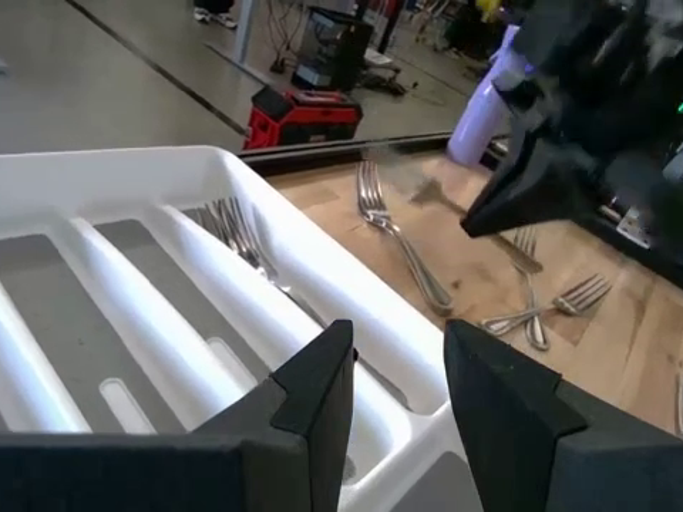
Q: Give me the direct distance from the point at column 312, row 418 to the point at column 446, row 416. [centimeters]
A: Roughly 20.1 cm.
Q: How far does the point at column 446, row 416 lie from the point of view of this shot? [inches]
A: Roughly 9.5 in.
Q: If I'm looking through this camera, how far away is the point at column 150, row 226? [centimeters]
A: Roughly 33.9 cm.
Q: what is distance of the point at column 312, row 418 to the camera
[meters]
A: Roughly 0.061 m.
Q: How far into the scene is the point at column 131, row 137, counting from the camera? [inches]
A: Roughly 88.4 in.
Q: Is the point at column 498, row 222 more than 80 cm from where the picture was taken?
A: No.
